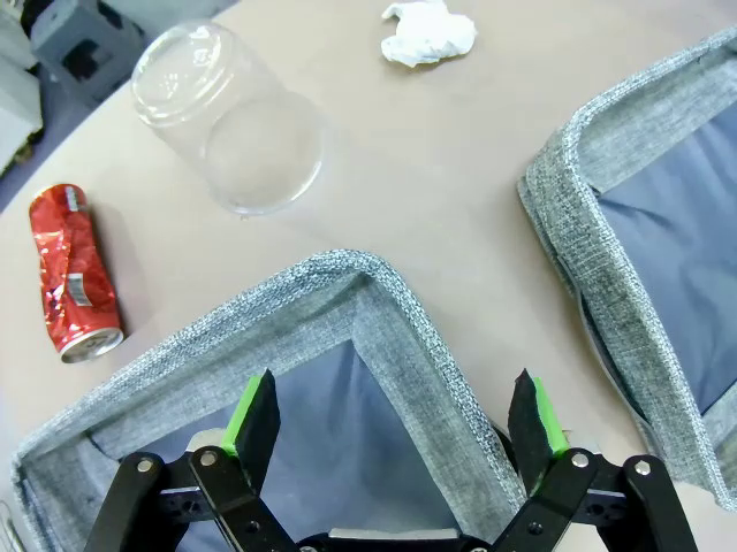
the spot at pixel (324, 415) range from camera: 0.24 metres.
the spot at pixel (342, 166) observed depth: 0.27 metres.
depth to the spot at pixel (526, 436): 0.12 metres.
